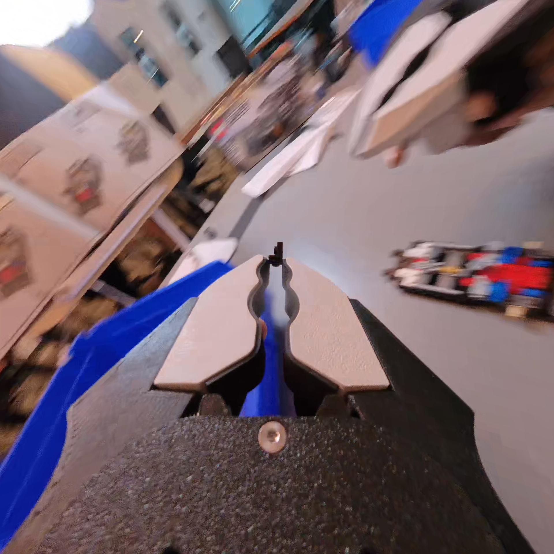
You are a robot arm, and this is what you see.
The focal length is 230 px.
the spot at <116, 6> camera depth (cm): 362.1
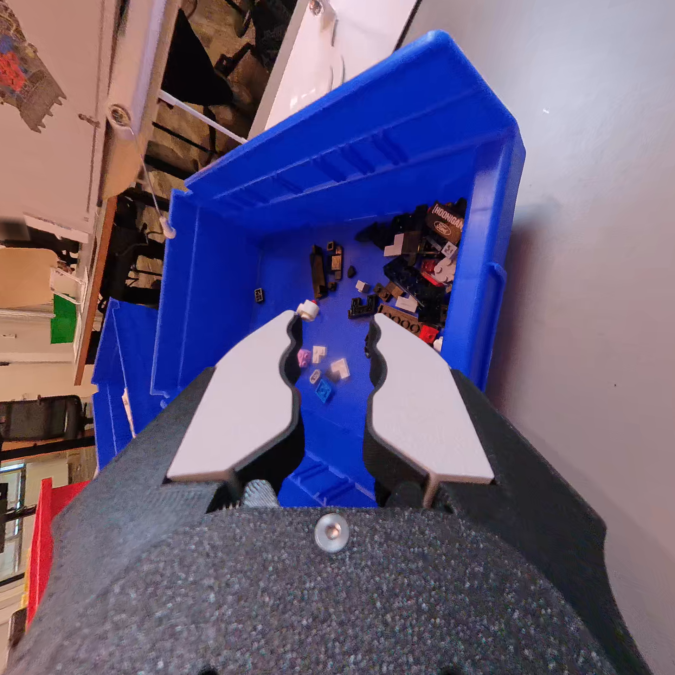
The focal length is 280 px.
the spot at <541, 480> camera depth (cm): 6.2
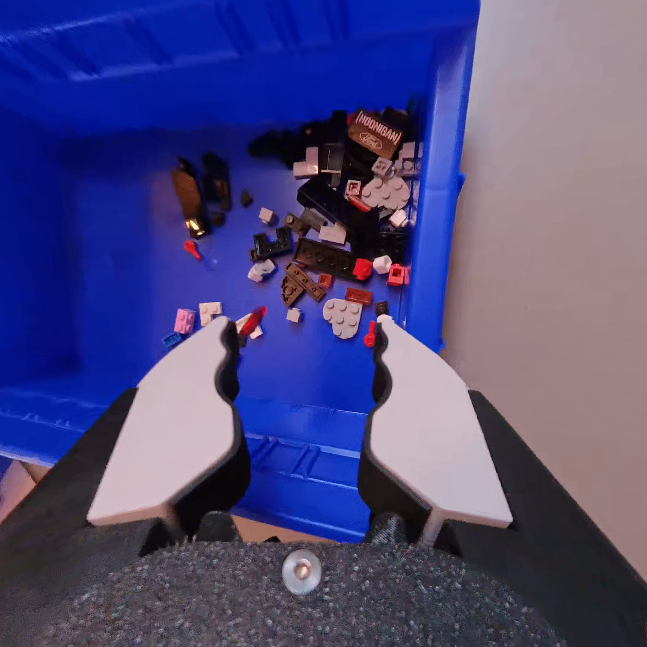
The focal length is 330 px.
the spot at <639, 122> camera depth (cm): 17.8
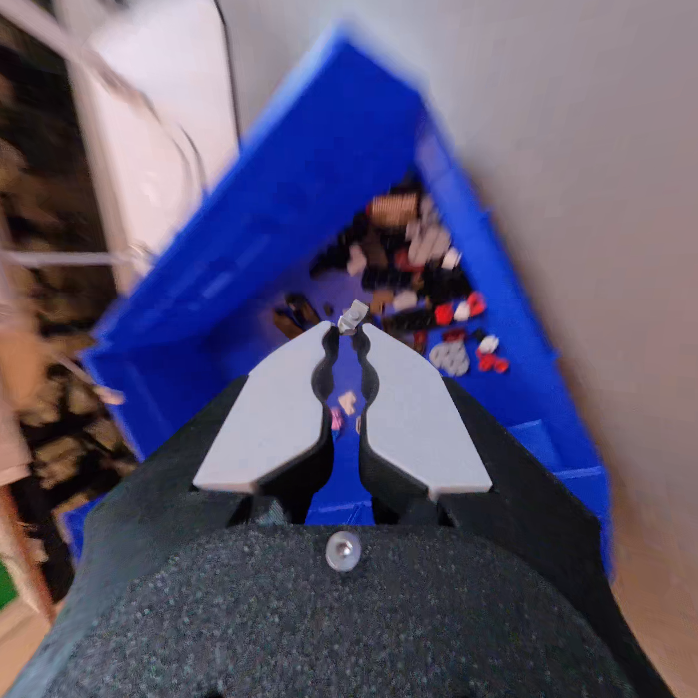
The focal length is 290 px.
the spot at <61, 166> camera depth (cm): 144.9
